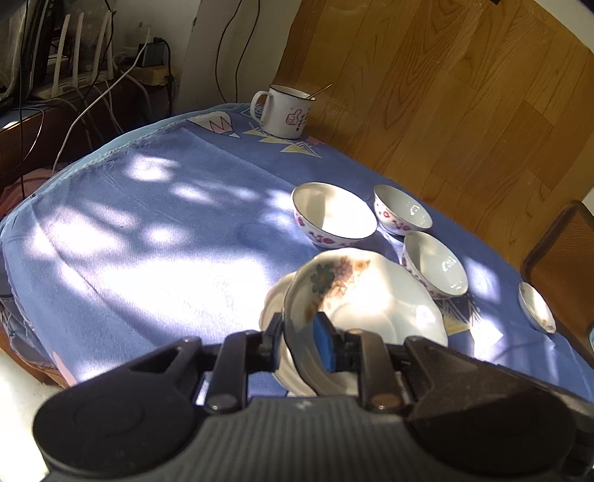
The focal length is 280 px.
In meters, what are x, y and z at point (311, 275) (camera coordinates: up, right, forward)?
(-0.013, 0.005, 0.174)

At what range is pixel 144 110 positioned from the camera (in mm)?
470

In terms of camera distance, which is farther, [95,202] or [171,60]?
[171,60]

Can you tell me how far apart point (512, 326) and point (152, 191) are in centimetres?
49.5

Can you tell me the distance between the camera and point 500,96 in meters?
0.38

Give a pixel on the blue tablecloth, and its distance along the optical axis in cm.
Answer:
(149, 241), 22.0 cm

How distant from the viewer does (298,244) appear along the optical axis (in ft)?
0.91

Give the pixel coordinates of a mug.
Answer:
(284,111)

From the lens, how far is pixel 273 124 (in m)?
0.46

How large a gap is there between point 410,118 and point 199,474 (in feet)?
2.00

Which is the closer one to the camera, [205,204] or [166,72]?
[205,204]

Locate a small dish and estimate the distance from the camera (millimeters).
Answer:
(537, 306), 379 millimeters

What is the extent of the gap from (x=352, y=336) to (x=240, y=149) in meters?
0.36

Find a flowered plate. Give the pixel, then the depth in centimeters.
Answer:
(334, 293), 18.3 centimeters

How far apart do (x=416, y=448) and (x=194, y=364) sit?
0.229 ft

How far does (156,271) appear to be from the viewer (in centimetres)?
20.3

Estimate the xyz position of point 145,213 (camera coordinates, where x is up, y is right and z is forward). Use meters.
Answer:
(0.040, -0.156, 0.239)

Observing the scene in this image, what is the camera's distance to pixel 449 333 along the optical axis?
26.4cm

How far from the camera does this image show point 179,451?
0.132ft

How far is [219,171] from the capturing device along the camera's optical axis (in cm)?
32.5
